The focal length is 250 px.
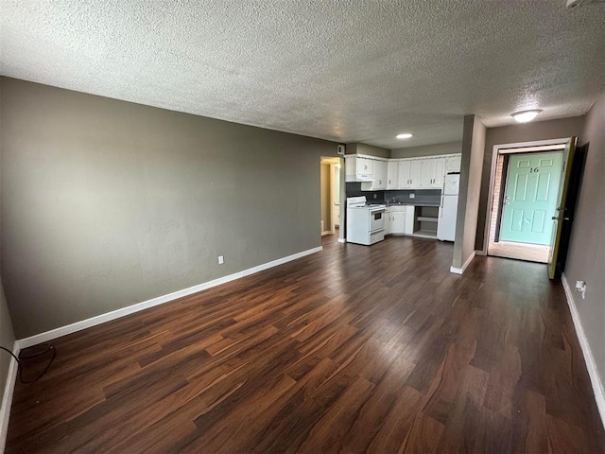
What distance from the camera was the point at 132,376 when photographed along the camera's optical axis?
1.92 metres

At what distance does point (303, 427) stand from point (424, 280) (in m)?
2.84

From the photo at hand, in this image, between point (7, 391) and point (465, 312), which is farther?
point (465, 312)

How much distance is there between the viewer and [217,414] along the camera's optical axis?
5.18 feet

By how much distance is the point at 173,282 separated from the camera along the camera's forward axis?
10.4ft

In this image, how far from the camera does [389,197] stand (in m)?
7.43

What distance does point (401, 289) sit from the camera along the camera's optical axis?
3.33 meters

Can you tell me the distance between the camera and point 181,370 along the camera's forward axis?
1975 millimetres

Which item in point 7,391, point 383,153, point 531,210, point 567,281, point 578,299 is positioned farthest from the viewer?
point 383,153

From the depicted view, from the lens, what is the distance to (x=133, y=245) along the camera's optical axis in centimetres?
282

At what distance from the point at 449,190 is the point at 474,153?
230 centimetres

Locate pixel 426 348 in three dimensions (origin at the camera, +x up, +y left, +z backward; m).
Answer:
(-1.06, -1.08, -2.15)

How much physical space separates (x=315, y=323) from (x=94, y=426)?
1779 millimetres

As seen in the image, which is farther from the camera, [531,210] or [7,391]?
[531,210]

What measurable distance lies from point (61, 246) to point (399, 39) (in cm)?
334

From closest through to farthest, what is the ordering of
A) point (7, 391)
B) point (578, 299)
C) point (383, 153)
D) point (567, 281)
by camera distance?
1. point (7, 391)
2. point (578, 299)
3. point (567, 281)
4. point (383, 153)

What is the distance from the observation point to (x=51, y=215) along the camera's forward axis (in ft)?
7.55

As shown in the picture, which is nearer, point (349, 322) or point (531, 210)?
point (349, 322)

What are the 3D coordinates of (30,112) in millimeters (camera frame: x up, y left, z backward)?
(997, 2359, -2150)

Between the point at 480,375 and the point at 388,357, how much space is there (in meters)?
0.65

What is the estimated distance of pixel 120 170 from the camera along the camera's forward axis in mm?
2652

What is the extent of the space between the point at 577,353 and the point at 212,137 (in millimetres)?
4384

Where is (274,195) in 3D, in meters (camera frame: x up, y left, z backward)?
(0.55, 0.49, -4.32)
